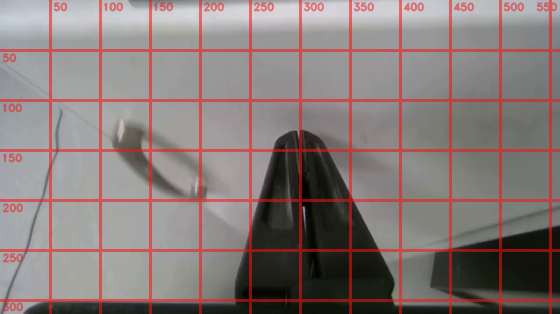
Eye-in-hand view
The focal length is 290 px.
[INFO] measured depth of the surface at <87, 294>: 87 cm.
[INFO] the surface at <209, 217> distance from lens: 89 cm.
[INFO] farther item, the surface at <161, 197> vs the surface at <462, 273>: The surface at <161, 197>.
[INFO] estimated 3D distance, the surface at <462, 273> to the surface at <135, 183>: 98 cm.
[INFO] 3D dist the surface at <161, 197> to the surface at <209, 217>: 18 cm.
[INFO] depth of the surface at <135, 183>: 96 cm.
